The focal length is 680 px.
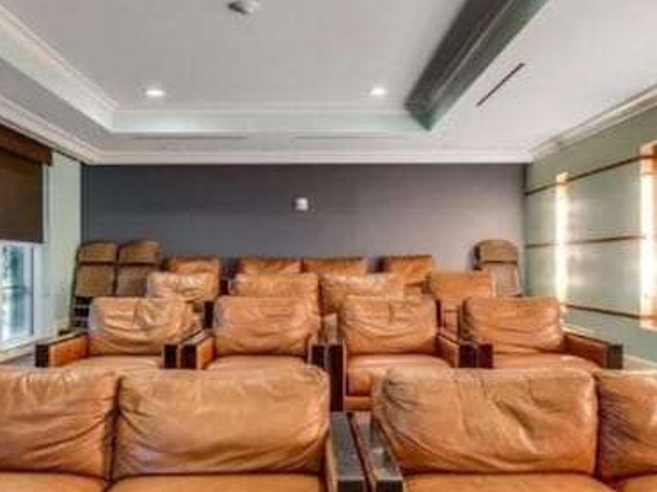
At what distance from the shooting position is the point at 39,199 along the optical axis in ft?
24.5

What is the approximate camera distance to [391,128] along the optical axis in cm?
729

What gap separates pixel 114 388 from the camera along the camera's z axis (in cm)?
244

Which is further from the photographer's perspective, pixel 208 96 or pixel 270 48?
pixel 208 96

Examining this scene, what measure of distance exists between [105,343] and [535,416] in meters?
3.34

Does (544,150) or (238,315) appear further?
(544,150)

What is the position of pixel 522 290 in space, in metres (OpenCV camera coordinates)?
(2.52, 0.58, 8.62)

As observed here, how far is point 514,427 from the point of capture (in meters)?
2.23

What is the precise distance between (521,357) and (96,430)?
2839 mm

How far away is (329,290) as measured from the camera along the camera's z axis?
5.81 metres

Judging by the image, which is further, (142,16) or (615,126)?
(615,126)

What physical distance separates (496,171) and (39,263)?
546 cm

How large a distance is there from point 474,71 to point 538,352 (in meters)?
2.14

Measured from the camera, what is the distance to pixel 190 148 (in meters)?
8.27

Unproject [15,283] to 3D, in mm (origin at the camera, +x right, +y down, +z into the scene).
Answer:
(-3191, 396, 7294)

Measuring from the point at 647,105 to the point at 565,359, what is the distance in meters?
2.64

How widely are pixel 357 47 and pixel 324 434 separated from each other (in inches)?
142

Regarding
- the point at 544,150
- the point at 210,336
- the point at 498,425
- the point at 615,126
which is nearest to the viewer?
the point at 498,425

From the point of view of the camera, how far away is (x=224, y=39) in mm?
5056

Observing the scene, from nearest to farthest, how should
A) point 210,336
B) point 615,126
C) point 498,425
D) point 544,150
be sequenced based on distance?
point 498,425 → point 210,336 → point 615,126 → point 544,150

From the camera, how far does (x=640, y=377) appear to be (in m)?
2.30

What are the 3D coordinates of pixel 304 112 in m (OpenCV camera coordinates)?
(-0.23, -1.39, 7.29)

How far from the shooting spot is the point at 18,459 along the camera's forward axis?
7.66 ft
